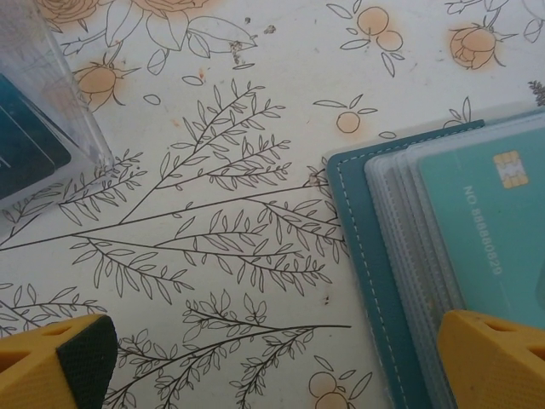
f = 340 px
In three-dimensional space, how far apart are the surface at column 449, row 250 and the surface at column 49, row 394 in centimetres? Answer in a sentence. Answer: The Euclidean distance from the surface at column 449, row 250 to the surface at column 49, row 394 measures 10.8 centimetres.
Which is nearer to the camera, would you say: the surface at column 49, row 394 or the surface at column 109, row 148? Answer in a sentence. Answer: Of the surface at column 49, row 394 and the surface at column 109, row 148, the camera is closer to the surface at column 49, row 394.
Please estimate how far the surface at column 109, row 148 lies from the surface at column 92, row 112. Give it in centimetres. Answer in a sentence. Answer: As the crow flies, the surface at column 109, row 148 to the surface at column 92, row 112 is 1.6 centimetres.
